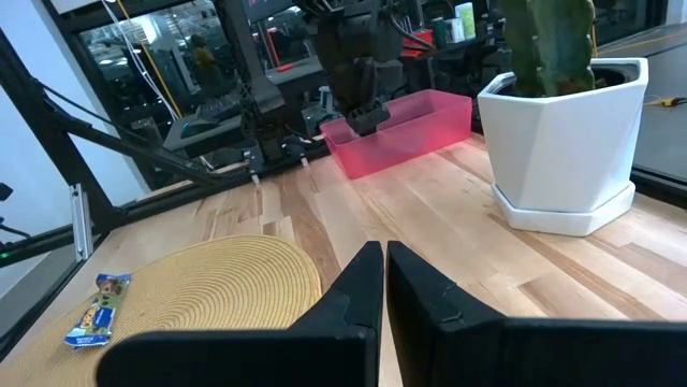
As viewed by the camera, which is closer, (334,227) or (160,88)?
(334,227)

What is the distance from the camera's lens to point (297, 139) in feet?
2.61

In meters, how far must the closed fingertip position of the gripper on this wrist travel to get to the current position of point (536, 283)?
0.25

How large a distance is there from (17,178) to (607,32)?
5.58 metres

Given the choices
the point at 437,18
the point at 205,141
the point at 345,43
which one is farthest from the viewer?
the point at 437,18

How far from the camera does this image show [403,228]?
0.43 m

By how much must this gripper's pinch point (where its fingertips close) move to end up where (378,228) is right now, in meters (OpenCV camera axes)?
(0.026, 0.027, 0.332)

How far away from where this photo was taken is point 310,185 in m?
0.63

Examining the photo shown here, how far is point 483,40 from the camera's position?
2.40 m

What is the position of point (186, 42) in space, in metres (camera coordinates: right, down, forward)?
(-1.650, -1.509, 3.480)

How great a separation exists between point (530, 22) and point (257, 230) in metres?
0.43

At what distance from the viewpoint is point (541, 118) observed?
0.28 metres

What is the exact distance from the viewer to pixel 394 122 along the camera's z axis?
29.65 inches

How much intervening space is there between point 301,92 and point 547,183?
920 mm

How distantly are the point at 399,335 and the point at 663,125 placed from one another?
116.65 inches

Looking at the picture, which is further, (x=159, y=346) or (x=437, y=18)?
(x=437, y=18)

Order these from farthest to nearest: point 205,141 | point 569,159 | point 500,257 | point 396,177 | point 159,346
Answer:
point 205,141 > point 396,177 > point 500,257 > point 569,159 > point 159,346

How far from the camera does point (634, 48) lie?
3448mm

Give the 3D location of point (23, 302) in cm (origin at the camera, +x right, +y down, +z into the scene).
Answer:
(-49.0, 16.5, 51.6)

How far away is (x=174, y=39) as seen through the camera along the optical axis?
3.44 meters

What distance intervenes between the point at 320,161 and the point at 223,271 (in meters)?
0.35

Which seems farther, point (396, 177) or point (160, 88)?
point (160, 88)

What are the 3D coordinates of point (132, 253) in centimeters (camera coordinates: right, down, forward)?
(-36.4, 10.2, 57.7)

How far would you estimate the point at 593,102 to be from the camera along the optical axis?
0.27m

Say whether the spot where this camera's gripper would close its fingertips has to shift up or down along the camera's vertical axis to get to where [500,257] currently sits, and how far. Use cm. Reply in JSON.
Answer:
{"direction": "down", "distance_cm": 4.5}

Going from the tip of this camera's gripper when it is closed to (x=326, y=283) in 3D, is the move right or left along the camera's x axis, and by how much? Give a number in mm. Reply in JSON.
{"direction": "left", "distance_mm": 35}

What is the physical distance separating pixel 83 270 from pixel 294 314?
1.484 feet
